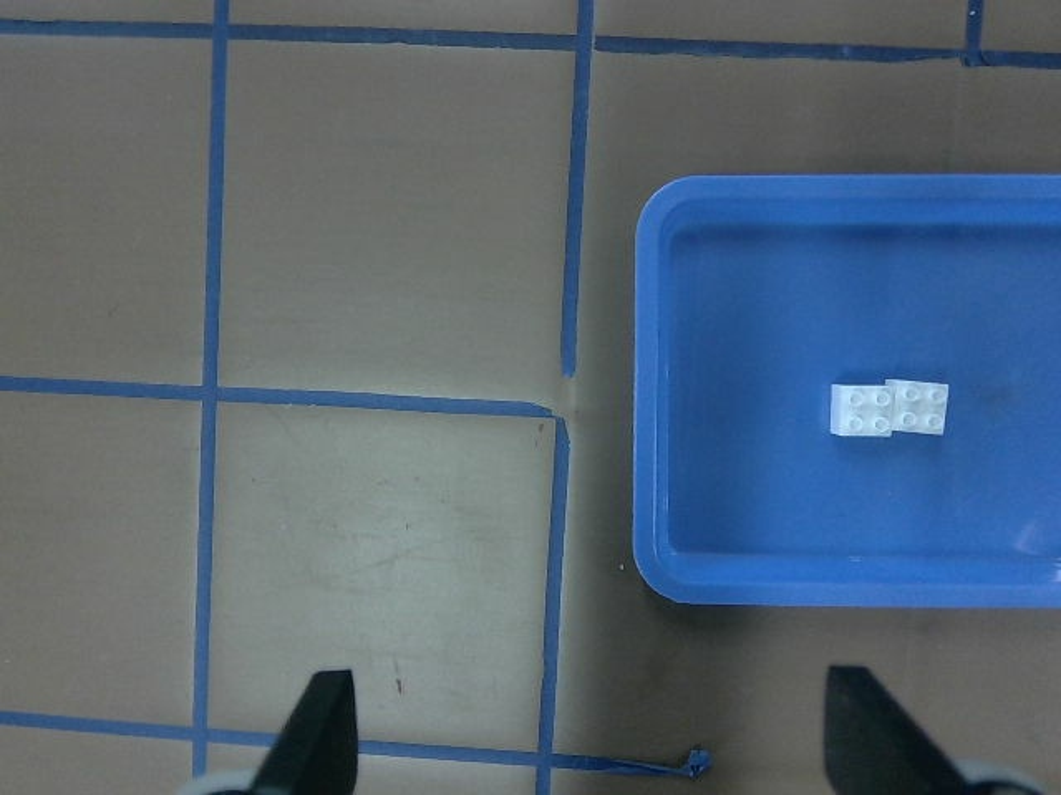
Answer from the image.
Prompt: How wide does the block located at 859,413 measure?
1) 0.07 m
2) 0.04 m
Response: 2)

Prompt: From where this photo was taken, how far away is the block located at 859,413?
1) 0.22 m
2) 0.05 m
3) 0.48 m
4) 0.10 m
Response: 3)

